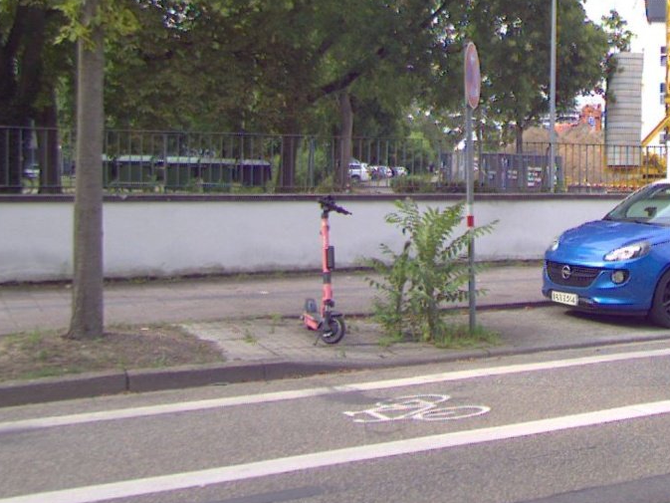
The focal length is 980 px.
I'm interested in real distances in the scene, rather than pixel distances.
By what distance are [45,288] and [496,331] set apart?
16.8 ft

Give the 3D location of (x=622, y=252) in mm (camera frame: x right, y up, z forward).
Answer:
(2832, -20, 9387)

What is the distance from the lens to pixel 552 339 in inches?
346

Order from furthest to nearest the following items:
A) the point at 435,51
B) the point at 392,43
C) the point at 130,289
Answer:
the point at 435,51, the point at 392,43, the point at 130,289

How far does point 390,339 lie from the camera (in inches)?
345

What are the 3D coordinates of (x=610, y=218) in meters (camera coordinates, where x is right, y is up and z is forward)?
(2.91, 0.32, 10.04)

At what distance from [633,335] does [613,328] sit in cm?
22

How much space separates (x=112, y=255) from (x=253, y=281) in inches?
69.3

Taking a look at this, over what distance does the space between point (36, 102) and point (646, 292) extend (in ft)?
64.8

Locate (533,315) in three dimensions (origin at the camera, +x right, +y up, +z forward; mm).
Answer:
(1995, -622, 9702)

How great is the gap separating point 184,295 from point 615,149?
3617 centimetres

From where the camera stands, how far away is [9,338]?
7.87m

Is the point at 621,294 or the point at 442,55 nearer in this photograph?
the point at 621,294

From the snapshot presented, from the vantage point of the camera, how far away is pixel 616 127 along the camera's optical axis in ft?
143

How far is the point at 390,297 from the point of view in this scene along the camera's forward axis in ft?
31.5

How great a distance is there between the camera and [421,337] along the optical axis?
8.81m

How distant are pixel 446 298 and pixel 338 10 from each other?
385 inches

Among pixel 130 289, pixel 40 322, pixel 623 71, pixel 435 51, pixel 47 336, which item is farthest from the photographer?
pixel 623 71

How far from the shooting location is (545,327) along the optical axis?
912 centimetres

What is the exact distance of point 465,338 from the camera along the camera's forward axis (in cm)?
866

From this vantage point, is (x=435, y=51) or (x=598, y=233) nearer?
(x=598, y=233)

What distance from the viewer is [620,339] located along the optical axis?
8694 mm

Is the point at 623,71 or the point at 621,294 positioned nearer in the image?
the point at 621,294
